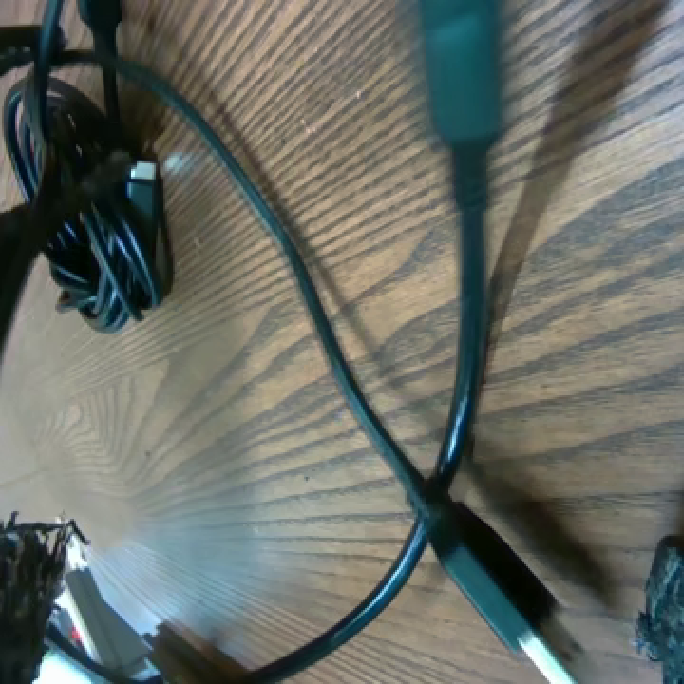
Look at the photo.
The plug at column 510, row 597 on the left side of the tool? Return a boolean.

False

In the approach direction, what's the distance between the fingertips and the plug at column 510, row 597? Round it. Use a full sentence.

The gripper's remaining advance to be level with the plug at column 510, row 597 is 2 cm.

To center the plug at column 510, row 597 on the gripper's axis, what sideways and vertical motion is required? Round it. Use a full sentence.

To line the gripper up with the plug at column 510, row 597 in its own frame, it should move 3 cm to the right and 3 cm down.

